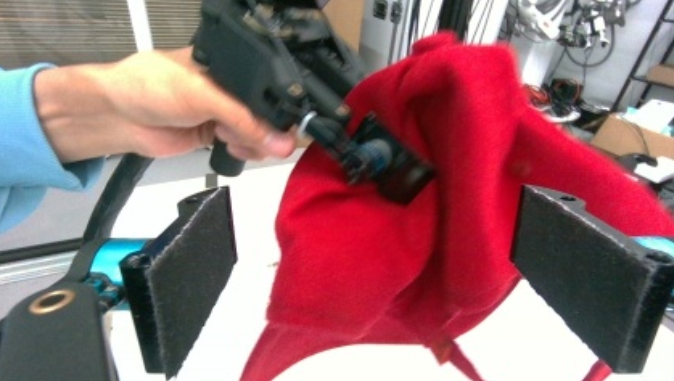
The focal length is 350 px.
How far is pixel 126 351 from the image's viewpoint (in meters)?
0.321

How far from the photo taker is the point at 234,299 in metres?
0.379

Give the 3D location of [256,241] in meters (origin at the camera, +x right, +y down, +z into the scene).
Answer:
(-0.106, 0.068, 0.460)

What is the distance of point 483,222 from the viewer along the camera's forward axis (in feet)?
0.421

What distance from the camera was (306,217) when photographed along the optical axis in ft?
0.468

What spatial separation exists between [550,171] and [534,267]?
0.063 m

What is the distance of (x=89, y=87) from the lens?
0.188 meters

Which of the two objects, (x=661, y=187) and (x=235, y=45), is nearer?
(x=235, y=45)

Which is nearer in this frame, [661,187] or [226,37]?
[226,37]

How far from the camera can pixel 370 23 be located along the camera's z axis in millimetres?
2134

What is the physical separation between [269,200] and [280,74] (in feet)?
1.336

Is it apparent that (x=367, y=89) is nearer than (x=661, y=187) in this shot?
Yes

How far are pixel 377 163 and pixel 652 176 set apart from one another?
165.7 cm

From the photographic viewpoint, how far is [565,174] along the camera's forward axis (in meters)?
0.132

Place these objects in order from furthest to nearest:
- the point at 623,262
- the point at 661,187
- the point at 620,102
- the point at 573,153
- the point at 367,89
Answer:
the point at 620,102 > the point at 661,187 > the point at 367,89 > the point at 573,153 > the point at 623,262

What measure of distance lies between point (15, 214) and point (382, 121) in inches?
9.61

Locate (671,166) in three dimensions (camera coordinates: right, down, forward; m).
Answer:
(1.302, -0.094, 1.358)

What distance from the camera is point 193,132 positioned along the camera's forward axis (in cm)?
21.4

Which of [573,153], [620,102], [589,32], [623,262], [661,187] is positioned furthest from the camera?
[620,102]

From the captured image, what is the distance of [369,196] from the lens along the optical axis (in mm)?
154

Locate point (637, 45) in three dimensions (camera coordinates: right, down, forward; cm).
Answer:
(215.3, -103.7, 249.6)

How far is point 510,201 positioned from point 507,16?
9.144ft

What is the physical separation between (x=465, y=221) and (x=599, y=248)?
2.48 inches
